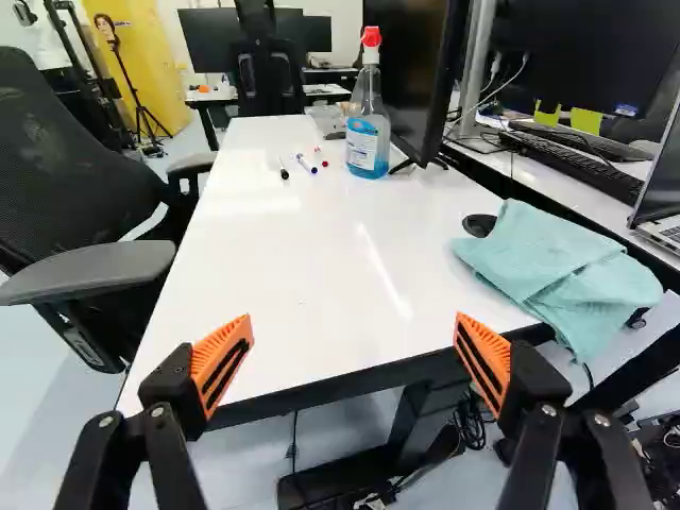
**Say whether the black mouse located at (x=478, y=226) is located less than 0.31 m from the camera that shot this. Write 1 for yes and 0 for no.**
0

**Can you tell how far the spray bottle located at (x=367, y=137) is from the camera (m)?**
0.538 m.

**Say how far the spray bottle located at (x=367, y=137) is from the surface at (x=606, y=279). (Unit: m)**
0.461 m.

